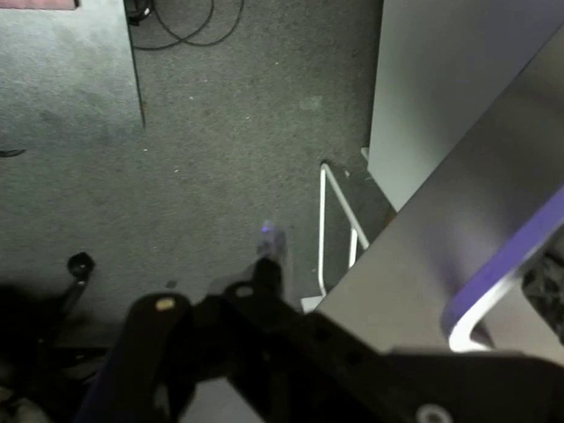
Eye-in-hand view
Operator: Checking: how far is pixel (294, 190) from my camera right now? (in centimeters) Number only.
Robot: 151
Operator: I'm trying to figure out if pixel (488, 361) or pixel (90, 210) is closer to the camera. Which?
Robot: pixel (488, 361)
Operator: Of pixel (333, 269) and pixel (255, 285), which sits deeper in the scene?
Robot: pixel (333, 269)
